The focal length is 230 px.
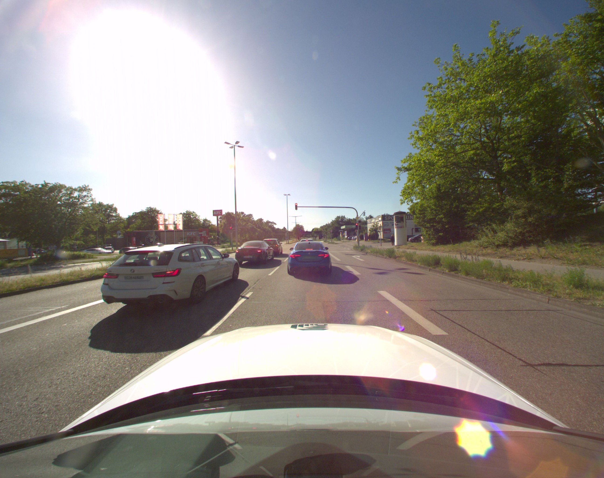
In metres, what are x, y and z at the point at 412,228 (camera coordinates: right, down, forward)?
(26.80, -2.17, 56.85)

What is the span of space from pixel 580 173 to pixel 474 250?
6647mm

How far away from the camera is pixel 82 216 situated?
86.7 feet

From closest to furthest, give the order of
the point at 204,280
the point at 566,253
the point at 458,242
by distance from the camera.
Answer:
1. the point at 204,280
2. the point at 566,253
3. the point at 458,242

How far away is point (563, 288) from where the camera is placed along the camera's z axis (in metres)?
5.15

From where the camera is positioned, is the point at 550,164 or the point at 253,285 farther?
the point at 550,164

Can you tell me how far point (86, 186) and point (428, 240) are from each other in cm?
3715

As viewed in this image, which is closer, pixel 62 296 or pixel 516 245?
pixel 62 296

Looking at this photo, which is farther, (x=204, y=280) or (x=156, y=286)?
(x=204, y=280)

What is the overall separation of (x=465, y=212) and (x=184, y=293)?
20.3 meters

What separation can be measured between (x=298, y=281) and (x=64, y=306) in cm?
622

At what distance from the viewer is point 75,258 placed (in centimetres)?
2573

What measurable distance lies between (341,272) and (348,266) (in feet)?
6.75

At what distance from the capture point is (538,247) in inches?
432

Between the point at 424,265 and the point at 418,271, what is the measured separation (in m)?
0.99

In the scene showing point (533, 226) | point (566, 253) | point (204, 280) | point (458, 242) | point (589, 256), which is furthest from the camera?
point (458, 242)

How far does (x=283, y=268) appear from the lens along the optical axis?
1168 cm

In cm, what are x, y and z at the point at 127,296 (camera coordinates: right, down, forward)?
(-359, 116, 454)

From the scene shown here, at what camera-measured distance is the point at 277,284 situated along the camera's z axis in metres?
7.63

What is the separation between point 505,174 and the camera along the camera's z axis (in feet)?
50.2

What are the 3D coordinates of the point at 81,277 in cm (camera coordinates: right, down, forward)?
(-915, 158, 919)

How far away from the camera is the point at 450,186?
1870cm

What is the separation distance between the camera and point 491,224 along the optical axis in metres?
14.4
